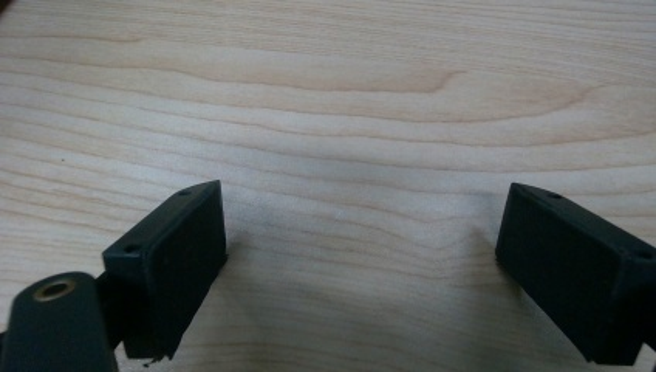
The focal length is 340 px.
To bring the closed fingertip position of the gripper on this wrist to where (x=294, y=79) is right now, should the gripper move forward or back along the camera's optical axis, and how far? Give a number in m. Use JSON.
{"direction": "forward", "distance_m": 0.020}

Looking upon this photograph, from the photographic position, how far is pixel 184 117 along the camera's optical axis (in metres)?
0.124

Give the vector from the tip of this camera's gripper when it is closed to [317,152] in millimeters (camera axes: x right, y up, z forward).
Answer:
(-12, 18, 4)

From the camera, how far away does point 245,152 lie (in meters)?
0.117

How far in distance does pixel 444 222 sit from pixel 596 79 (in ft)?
0.300

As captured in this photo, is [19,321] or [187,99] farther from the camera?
[187,99]

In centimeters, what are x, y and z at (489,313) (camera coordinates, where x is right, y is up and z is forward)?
(4.5, -3.5, 9.2)

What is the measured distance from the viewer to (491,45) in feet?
0.462

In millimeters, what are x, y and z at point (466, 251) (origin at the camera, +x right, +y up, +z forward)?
(42, -20, 100)

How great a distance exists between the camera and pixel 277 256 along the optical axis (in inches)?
3.94

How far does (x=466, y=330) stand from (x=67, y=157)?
14.0 cm

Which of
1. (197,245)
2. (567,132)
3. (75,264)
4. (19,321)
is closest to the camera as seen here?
(19,321)

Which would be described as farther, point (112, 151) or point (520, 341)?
point (112, 151)

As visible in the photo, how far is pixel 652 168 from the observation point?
0.113m

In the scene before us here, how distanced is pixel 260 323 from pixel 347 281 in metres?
0.026

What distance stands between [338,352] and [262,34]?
0.127 m

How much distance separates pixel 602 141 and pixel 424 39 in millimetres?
77

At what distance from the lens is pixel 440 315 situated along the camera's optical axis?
0.092 meters

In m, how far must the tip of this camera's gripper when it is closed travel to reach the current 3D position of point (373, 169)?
0.014

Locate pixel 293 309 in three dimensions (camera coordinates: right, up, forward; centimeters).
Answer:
(-1.0, -3.4, 9.3)

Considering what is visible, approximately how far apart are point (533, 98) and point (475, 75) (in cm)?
2.3

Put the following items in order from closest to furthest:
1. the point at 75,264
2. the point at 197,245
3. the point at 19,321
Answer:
the point at 19,321
the point at 197,245
the point at 75,264

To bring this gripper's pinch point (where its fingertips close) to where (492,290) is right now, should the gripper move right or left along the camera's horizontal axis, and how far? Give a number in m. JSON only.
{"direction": "right", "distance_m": 0.038}

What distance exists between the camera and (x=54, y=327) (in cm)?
4.8

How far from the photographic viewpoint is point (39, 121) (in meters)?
0.124

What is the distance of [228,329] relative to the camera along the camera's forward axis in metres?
0.091

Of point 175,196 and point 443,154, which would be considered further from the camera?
point 443,154
